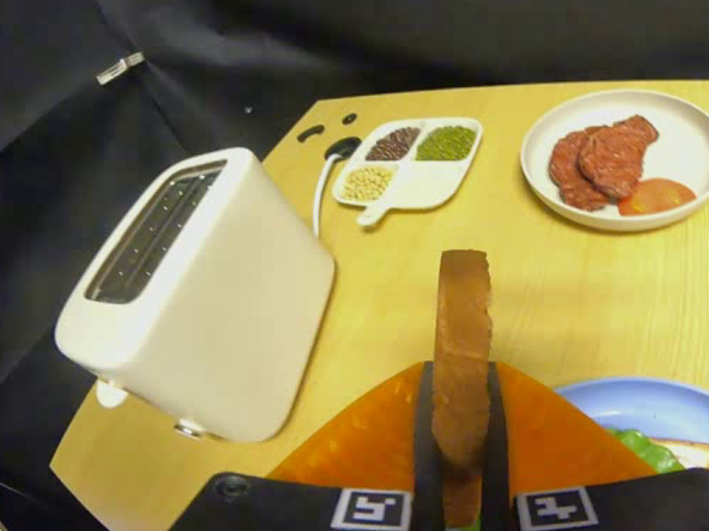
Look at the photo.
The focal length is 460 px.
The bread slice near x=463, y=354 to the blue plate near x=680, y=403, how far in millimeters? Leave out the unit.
186
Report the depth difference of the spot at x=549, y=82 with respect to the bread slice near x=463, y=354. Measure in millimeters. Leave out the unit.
425
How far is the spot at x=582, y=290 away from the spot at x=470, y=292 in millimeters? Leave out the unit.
220
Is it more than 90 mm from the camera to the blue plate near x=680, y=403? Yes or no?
Yes
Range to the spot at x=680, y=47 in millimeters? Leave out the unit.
407
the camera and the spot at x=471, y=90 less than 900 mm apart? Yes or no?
Yes
